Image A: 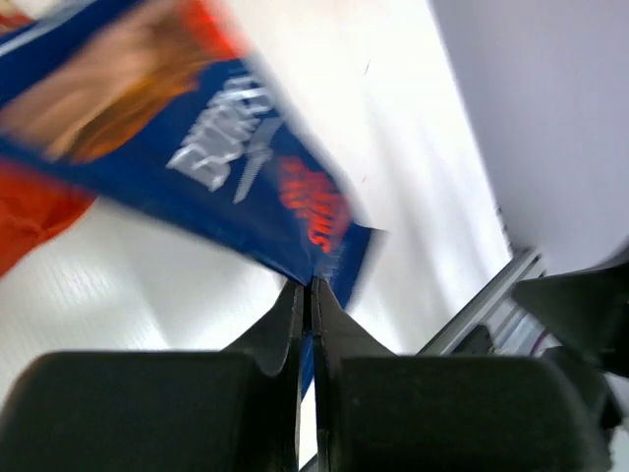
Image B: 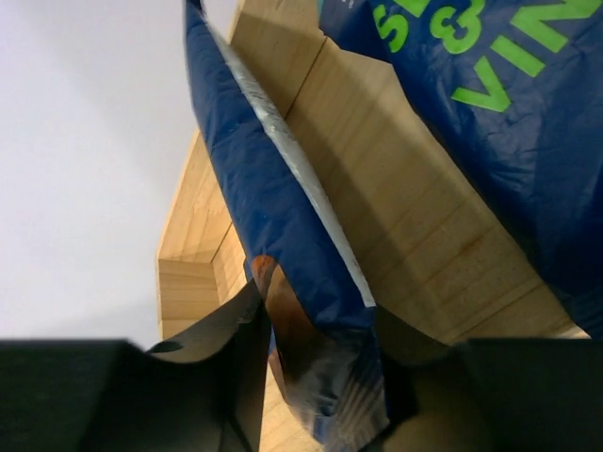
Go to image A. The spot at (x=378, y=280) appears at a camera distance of 37.8 centimetres.
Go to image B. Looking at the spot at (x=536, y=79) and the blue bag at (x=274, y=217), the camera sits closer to the spot at (x=536, y=79).
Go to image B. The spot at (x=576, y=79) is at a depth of 8.0 centimetres.
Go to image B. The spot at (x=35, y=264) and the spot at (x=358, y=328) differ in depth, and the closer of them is the spot at (x=358, y=328).
